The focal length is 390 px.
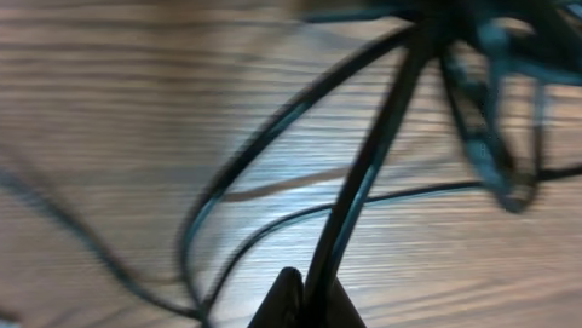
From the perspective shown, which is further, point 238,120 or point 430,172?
point 430,172

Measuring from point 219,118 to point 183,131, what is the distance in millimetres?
18

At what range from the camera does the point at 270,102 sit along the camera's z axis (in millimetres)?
178

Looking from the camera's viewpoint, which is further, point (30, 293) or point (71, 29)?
point (30, 293)

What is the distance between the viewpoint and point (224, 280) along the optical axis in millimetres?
231

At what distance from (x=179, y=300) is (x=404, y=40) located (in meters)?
0.190

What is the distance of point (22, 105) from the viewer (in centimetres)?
17.3

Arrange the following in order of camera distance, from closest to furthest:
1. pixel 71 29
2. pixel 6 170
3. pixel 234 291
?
pixel 71 29
pixel 6 170
pixel 234 291

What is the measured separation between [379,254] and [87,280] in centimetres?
16.4

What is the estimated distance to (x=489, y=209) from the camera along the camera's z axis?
21.7 cm

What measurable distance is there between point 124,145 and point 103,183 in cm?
2.4

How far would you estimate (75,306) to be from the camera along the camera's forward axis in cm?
23.5

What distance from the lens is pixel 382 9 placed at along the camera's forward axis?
6.07 inches

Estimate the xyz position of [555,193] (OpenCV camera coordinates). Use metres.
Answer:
(0.150, 0.017, 0.214)

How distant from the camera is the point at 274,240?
0.219 meters

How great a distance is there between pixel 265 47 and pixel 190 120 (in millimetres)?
48

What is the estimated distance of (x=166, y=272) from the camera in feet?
0.741

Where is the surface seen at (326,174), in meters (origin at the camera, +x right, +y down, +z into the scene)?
(0.018, 0.005, 0.199)

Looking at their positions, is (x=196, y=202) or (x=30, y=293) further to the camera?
(x=30, y=293)

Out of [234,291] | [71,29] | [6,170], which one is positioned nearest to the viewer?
[71,29]

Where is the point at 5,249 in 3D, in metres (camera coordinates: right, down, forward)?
(-0.147, 0.044, 0.211)

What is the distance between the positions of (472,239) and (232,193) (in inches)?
5.59

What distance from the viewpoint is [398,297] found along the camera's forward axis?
0.248 metres
